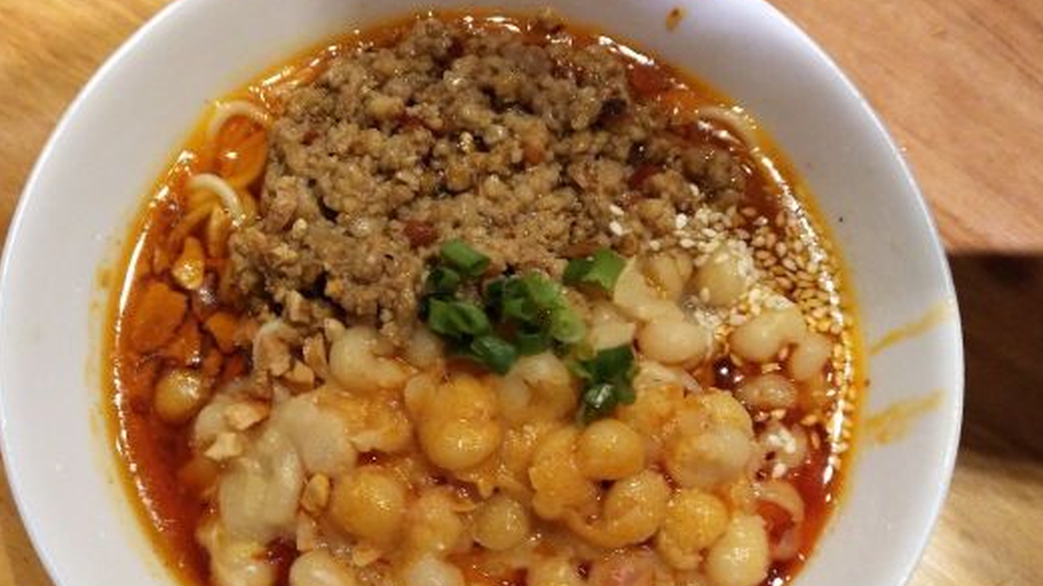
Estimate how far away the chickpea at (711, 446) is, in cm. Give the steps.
Edges: (711, 391), (711, 490)
True span ≈ 2.1 cm
Span in the image = 490 - 391 = 99 px
Focal length ≈ 1050 px
Distance = focal length * true span / span in the image = 1050 * 2.1 / 99 = 22.3 cm
